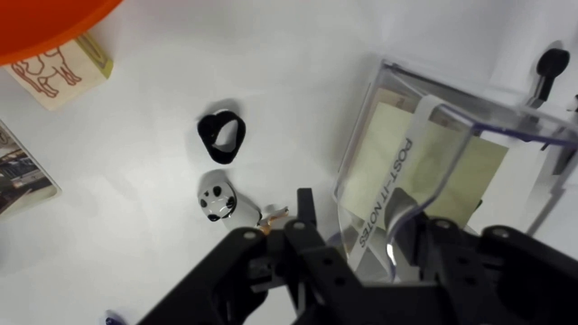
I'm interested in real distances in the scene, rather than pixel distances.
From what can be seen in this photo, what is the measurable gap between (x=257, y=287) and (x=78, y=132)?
0.467 feet

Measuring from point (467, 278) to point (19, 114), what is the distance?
0.214 metres

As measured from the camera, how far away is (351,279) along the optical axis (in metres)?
0.090

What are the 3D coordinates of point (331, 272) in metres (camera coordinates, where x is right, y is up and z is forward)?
(0.011, -0.030, 0.092)

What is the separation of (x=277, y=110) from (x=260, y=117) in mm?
12

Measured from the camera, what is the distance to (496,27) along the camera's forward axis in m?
0.247

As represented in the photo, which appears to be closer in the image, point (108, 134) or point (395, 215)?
point (395, 215)

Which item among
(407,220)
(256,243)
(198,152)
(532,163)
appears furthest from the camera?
(532,163)

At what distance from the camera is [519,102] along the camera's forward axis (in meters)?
0.292

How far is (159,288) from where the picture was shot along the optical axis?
10.58 inches

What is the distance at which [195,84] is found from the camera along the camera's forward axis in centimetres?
19.5

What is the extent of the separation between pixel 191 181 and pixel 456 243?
0.170 metres

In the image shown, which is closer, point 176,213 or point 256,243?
point 256,243

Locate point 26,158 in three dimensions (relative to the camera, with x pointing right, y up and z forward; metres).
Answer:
(-0.147, 0.004, 0.185)

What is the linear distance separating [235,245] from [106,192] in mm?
140

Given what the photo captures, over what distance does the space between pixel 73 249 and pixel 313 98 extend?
192mm

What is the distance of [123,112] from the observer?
189 millimetres

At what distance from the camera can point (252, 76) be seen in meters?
0.204

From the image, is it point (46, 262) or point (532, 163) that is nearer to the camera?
point (46, 262)

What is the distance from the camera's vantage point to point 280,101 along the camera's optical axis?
219 millimetres

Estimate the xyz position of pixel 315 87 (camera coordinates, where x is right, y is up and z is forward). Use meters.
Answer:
(0.016, 0.052, 0.223)

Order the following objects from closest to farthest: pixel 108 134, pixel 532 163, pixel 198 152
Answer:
pixel 108 134 → pixel 198 152 → pixel 532 163

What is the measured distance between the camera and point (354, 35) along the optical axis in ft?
0.698
